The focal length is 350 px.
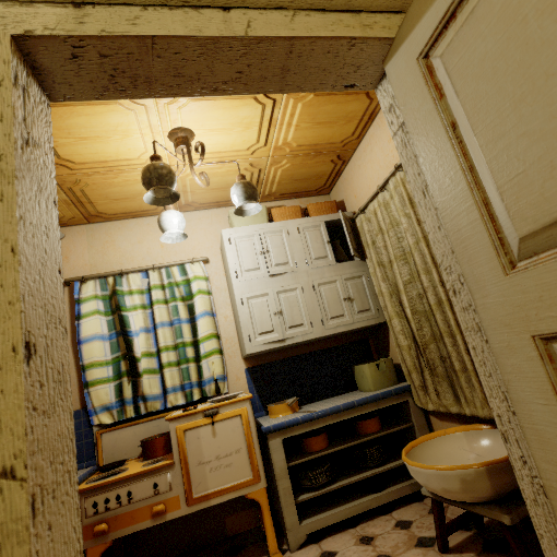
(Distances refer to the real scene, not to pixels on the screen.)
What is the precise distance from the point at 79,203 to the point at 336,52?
2740mm

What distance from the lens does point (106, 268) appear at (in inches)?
132

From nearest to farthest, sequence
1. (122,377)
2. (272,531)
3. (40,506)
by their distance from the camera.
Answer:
(40,506) < (272,531) < (122,377)

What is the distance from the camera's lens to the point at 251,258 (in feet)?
10.2

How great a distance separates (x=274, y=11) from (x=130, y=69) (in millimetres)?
463

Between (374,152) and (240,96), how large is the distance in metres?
1.24

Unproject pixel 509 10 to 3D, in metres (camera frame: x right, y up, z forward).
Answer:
(0.50, 0.58, 0.71)

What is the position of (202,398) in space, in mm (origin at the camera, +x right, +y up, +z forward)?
(-673, -1069, 3225)

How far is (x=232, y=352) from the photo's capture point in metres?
3.33

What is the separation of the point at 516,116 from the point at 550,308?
0.44m

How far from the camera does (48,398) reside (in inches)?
29.7

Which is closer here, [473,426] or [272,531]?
[473,426]

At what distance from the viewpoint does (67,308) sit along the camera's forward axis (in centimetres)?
321

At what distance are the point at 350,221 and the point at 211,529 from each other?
290 cm

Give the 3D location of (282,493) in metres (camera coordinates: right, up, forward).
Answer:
(0.04, -1.50, 2.51)

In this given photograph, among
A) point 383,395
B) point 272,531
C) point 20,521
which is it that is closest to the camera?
point 20,521

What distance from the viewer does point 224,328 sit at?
133 inches

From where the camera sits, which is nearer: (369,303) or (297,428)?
(297,428)

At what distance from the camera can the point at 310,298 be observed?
122 inches

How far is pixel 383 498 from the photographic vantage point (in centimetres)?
261

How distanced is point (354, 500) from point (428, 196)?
8.02 ft

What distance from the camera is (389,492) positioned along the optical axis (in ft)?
8.62

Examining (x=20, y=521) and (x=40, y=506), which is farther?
(x=40, y=506)
